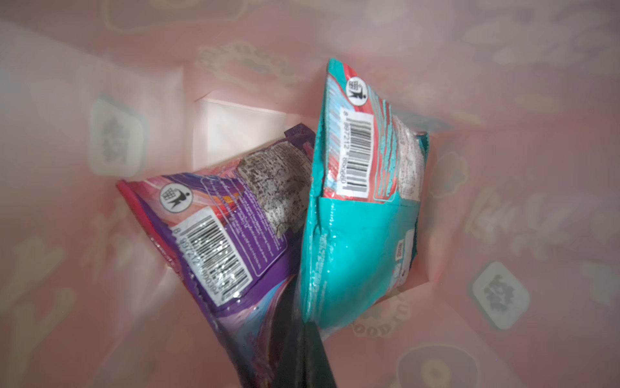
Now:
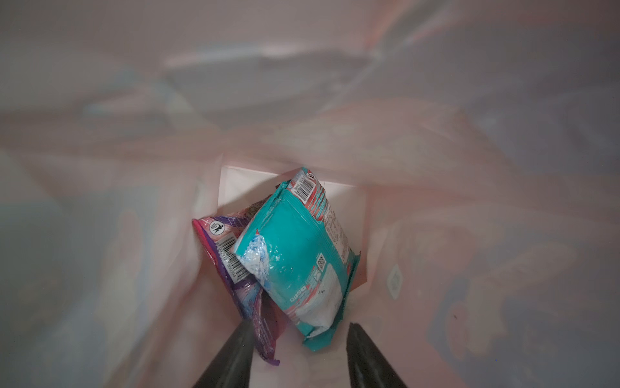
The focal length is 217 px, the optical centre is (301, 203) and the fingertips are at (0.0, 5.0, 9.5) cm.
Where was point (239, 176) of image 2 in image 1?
[227, 116]
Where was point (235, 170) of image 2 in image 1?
[219, 106]
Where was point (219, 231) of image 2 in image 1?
[180, 204]
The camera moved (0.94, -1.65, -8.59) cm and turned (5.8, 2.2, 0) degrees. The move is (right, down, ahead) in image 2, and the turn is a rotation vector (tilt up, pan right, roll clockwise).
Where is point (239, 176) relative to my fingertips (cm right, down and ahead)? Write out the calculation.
Same point in image 1: (227, 116)
Lens distortion: small
Corrected for the turn = (227, 116) rotated by (-5.8, -2.2, 0) degrees = (220, 140)
Disparity in y = 140 - 176 = -36 px
Pixels from centre = 140 - 203 = -63 px
Depth = (focal length × move down - pixels from centre × move ahead) / disparity = (217 × (-1.65) - (-63) × (-8.59)) / (-36) = (-358.05 - 541.17) / (-36) = -899.22 / (-36) = 25.0 cm
Right of the camera ≈ -7.2 cm
Down from the camera ≈ -2.9 cm
From the fingertips = (right, down, depth) - fingertips = (-7.2, -2.9, 25.0) - (0.0, 5.0, 9.5) = (-7.2, -7.9, 15.5) cm
Between the fingers? no
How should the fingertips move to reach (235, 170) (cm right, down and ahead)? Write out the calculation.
Same point in image 1: (219, 106)
Lens distortion: small
Corrected for the turn = (219, 106) rotated by (-5.8, -2.2, 0) degrees = (213, 130)
Disparity in y = 130 - 170 = -40 px
Pixels from centre = 130 - 203 = -73 px
Depth = (focal length × move down - pixels from centre × move ahead) / disparity = (217 × (-1.65) - (-73) × (-8.59)) / (-40) = (-358.05 - 627.07) / (-40) = -985.12 / (-40) = 24.6 cm
Right of the camera ≈ -7.5 cm
Down from the camera ≈ -3.5 cm
From the fingertips = (right, down, depth) - fingertips = (-7.5, -3.5, 24.6) - (0.0, 5.0, 9.5) = (-7.5, -8.5, 15.1) cm
Between the fingers? no
